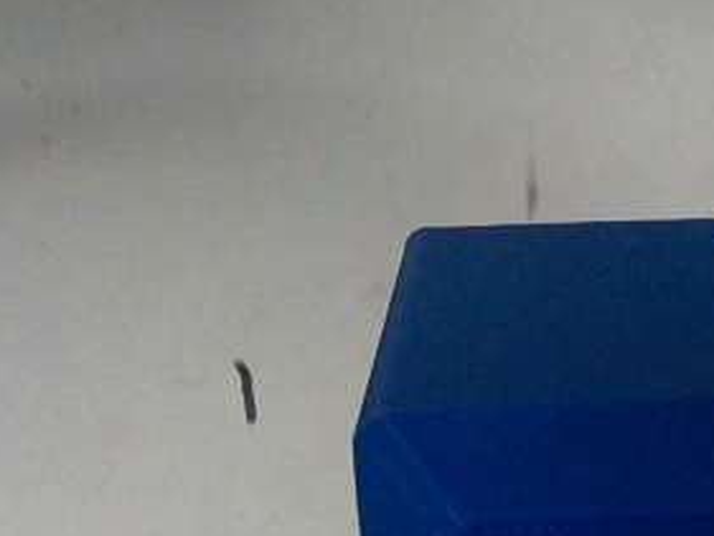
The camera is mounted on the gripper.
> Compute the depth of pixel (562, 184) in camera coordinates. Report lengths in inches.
9.5 inches from the camera.
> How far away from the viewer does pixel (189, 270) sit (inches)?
9.7 inches from the camera.
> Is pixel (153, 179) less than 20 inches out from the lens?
Yes.
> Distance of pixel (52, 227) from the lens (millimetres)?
Looks like 245 millimetres.
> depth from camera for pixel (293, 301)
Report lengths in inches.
9.7 inches from the camera.
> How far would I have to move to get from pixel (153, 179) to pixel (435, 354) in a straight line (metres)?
Approximately 0.169 metres.
